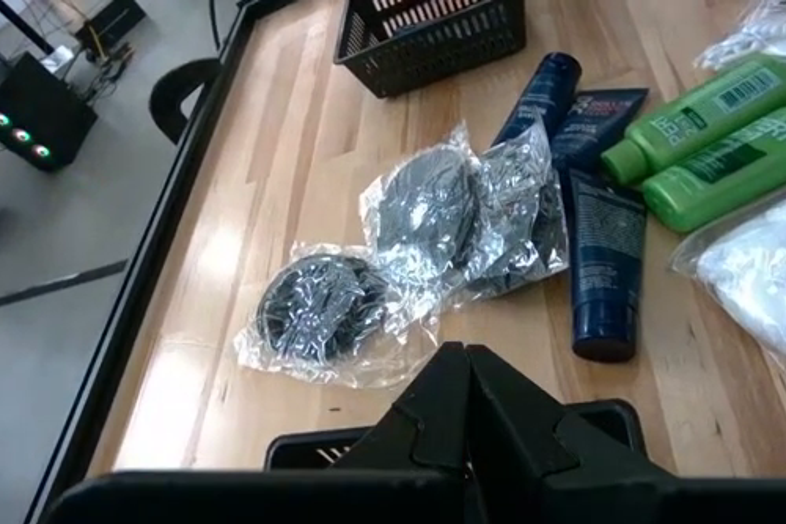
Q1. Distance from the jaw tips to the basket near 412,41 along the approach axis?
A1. 12.8 in more.

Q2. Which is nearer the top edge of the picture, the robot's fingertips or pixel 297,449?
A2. The robot's fingertips are nearer the top of the picture than pixel 297,449.

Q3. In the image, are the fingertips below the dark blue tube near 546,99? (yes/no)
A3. Yes.

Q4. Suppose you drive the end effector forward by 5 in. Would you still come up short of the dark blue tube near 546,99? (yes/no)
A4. Yes

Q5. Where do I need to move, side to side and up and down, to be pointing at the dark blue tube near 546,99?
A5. I'd say 2.7 in right and 2.3 in up.

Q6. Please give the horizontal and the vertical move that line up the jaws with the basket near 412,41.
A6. You'd go 0.6 in left and 3.9 in up.

